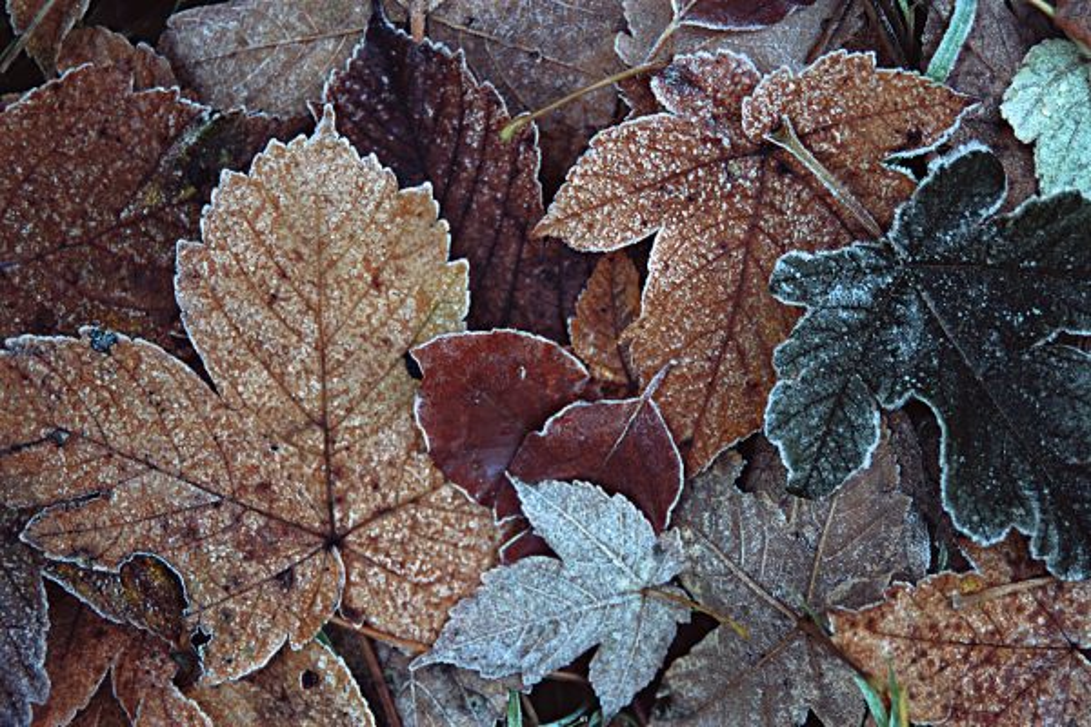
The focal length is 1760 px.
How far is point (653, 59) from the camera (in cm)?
42.5
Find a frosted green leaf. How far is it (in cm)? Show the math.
Position in the image: (571, 597)
Edge pixels: (415, 666), (677, 538)
Apparent size = sqrt((677 - 415)^2 + (666 - 538)^2) = 292 px
True size: about 6.8 cm
Depth = focal length * true size / apparent size = 1760 * 6.8 / 292 = 41.0 cm
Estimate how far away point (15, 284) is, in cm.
42.0
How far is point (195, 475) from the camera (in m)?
0.410
